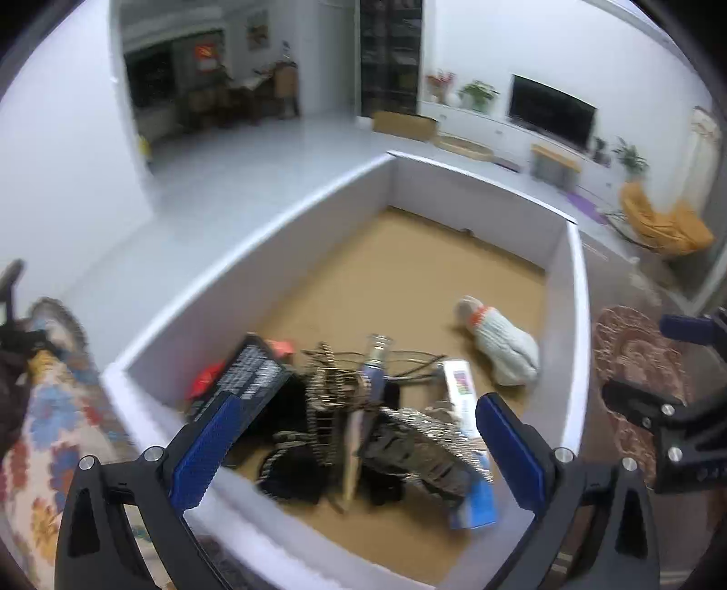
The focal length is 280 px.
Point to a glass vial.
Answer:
[375, 363]

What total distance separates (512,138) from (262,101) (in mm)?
3401

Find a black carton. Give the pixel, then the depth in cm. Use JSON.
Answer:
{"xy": [250, 377], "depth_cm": 20.0}

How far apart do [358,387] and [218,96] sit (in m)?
4.90

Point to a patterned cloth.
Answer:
[50,409]

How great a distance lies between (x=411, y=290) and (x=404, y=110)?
3305mm

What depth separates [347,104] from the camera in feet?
11.38

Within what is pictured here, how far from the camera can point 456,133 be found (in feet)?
7.94

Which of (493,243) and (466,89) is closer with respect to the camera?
(493,243)

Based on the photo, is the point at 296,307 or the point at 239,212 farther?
the point at 239,212

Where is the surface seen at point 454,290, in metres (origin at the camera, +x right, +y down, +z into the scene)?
(0.122, -0.026, 0.335)

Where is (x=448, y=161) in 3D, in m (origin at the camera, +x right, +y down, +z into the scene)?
(0.799, -1.314, 2.102)

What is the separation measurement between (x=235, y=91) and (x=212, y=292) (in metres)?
4.63

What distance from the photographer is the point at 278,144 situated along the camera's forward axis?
258.7 centimetres

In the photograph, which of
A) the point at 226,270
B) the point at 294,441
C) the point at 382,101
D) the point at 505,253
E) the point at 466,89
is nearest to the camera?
the point at 294,441

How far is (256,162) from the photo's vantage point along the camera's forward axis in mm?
2284

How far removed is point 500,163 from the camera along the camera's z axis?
214.6 cm

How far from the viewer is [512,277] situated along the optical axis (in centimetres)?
35.0

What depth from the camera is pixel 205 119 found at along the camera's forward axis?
3.21m

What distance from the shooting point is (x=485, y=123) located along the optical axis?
2.15 metres
